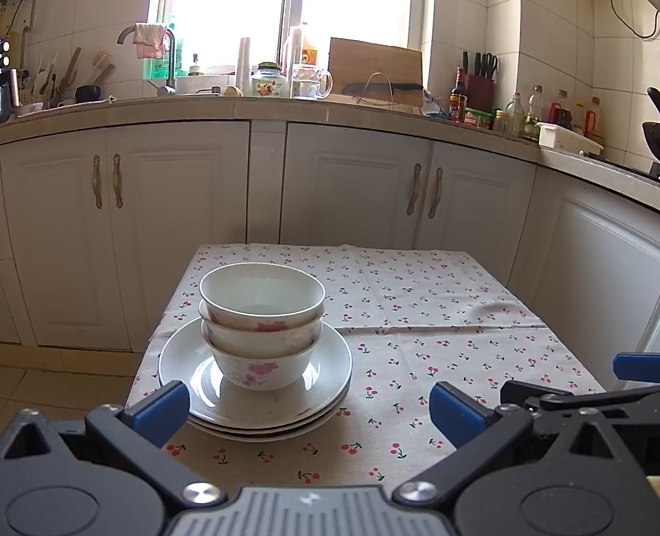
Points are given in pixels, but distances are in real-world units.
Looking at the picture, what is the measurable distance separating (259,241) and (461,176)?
579 millimetres

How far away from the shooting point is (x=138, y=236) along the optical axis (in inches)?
34.73

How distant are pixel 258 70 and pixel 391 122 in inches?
23.55

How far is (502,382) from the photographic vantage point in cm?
38.7

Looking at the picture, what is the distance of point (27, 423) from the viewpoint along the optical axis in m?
0.06

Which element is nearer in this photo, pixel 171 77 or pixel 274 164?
pixel 274 164

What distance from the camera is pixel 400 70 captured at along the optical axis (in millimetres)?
1219

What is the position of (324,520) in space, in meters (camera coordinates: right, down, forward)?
(0.000, 0.038, 0.047)

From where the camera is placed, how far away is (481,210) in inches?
40.03

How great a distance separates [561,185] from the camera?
34.98 inches

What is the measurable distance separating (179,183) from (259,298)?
642 mm

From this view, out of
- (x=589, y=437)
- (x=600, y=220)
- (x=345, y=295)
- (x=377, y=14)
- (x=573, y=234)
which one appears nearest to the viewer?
(x=589, y=437)

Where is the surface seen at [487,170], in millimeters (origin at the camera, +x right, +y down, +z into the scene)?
(452, -284, 969)

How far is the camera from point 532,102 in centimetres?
110.6

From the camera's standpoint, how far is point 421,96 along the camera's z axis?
1230 mm

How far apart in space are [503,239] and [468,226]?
147mm

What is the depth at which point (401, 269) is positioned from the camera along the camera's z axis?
663mm

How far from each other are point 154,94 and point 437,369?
1.25 metres

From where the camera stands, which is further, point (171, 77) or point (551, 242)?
point (171, 77)

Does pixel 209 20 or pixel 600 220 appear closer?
pixel 600 220

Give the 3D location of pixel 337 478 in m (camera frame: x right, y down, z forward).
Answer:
(0.008, 0.167, 0.261)

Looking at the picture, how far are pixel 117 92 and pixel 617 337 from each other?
1.74m

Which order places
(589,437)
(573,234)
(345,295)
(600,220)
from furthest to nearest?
(573,234) → (600,220) → (345,295) → (589,437)
